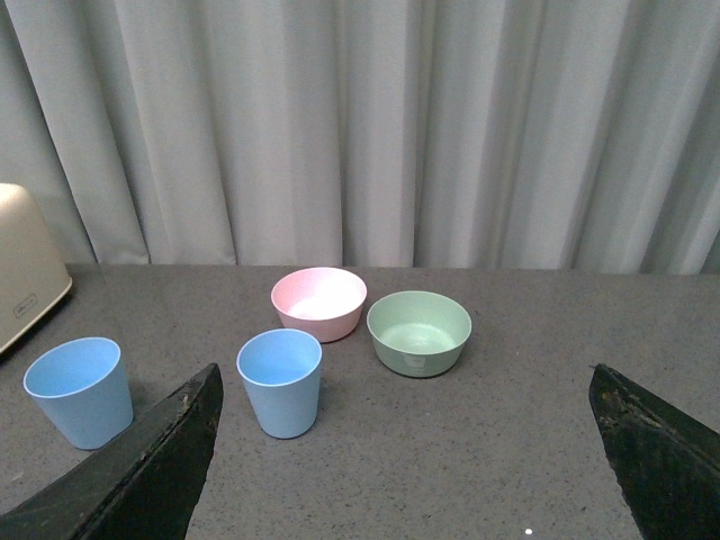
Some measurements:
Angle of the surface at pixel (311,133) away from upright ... 3 degrees
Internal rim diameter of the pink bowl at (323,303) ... 11.5 cm
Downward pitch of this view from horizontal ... 30 degrees
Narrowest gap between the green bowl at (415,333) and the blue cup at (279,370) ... 7.3 cm
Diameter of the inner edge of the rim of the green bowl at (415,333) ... 11.6 cm
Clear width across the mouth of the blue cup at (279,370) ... 7.4 cm
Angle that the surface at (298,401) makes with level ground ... 83 degrees
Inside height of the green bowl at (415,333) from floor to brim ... 4.2 cm
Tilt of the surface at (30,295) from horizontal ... 89 degrees
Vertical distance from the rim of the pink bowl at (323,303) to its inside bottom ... 4.4 cm
